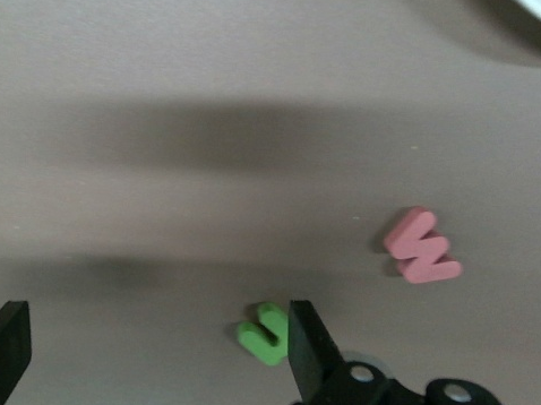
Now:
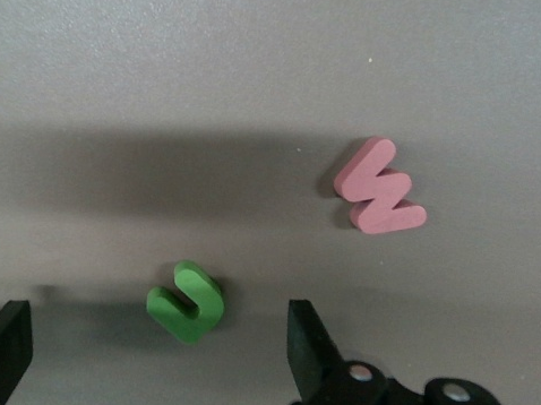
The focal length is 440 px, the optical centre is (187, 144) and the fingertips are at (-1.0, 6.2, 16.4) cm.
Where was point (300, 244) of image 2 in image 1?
[356, 289]
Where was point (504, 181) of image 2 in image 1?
[527, 242]
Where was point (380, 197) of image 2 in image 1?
[423, 255]
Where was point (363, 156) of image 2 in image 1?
[409, 224]
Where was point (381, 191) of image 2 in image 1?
[424, 251]
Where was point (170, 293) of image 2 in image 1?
[255, 327]
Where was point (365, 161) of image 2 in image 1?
[410, 228]
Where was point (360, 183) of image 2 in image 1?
[406, 245]
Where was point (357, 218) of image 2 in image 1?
[403, 271]
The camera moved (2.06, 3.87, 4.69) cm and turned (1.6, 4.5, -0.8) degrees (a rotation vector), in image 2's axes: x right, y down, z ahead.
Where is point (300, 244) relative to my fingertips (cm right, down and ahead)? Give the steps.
In image 1: (356, 289)
Lens distortion: small
Without the rotation = (356, 289) rotated by (-1.6, -4.5, 0.8) degrees = (317, 301)
Shift in y = 301 - 244 = 57 px
Pixels from centre = 301 - 144 = 157 px
Depth = (focal length * move down - pixels from centre * move ahead) / shift = (440 * 3.87 - 157 * 4.69) / 57 = (1702.8 - 736.33) / 57 = 966.47 / 57 = 17.0 cm
Right of the camera = (x - centre x) * depth / focal length = (300 - 187) * 17.0 / 440 = 4.4 cm
Down from the camera = (y - centre y) * depth / focal length = (244 - 144) * 17.0 / 440 = 3.9 cm
From the fingertips = (right, down, depth) - fingertips = (4.4, 3.9, 17.0) - (-1.0, 6.2, 16.4) = (5.4, -2.3, 0.6) cm
If I closed now, would that point be between the fingertips? no
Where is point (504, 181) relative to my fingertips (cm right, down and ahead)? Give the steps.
In image 1: (527, 242)
Lens distortion: small
Without the rotation = (527, 242) rotated by (-1.6, -4.5, 0.8) degrees = (475, 254)
Shift in y = 254 - 181 = 73 px
Pixels from centre = 254 - 144 = 110 px
Depth = (focal length * move down - pixels from centre * move ahead) / shift = (440 * 3.87 - 110 * 4.69) / 73 = (1702.8 - 515.9) / 73 = 1186.9 / 73 = 16.3 cm
Right of the camera = (x - centre x) * depth / focal length = (504 - 187) * 16.3 / 440 = 11.7 cm
Down from the camera = (y - centre y) * depth / focal length = (181 - 144) * 16.3 / 440 = 1.4 cm
From the fingertips = (right, down, depth) - fingertips = (11.7, 1.4, 16.3) - (-1.0, 6.2, 16.4) = (12.7, -4.8, -0.1) cm
If I closed now, would that point be between the fingertips? no
